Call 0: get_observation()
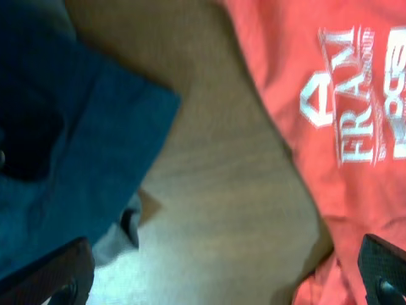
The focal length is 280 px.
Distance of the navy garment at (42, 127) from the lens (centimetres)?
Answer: around 17.9 cm
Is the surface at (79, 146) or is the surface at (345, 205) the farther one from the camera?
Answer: the surface at (345, 205)
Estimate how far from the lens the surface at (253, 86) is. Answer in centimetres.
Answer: around 21.6 cm
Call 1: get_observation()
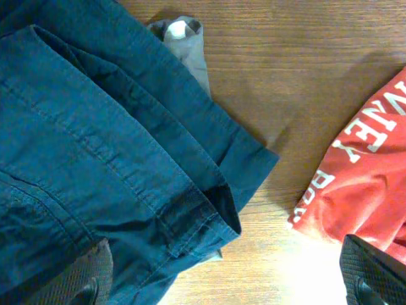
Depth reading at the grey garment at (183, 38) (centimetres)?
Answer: around 26.1 cm
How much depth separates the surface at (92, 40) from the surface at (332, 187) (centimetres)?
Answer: around 6.7 cm
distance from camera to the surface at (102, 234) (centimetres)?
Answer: around 23.1 cm
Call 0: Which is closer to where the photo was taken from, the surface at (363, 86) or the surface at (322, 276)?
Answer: the surface at (363, 86)
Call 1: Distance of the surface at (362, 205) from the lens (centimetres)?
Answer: around 27.4 cm
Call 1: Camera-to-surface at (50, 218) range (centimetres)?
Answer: around 23.1 cm
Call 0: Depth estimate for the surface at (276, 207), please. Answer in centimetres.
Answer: around 24.1 cm
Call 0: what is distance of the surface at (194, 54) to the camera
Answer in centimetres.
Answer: around 21.6 cm
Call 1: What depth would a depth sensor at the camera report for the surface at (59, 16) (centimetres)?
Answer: around 21.2 cm
